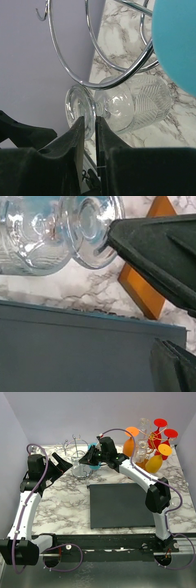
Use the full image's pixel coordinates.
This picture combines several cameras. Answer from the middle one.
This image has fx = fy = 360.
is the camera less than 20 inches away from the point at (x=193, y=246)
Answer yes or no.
Yes
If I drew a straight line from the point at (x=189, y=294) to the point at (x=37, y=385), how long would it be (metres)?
Around 0.259 metres, point to point.
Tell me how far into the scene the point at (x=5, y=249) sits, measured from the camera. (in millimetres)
That's 211 millimetres.
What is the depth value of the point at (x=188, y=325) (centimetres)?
Around 81.1 centimetres.
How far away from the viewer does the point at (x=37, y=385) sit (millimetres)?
Roughly 419 millimetres from the viewpoint.
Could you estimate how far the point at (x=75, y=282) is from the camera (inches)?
Looks like 21.0 inches.
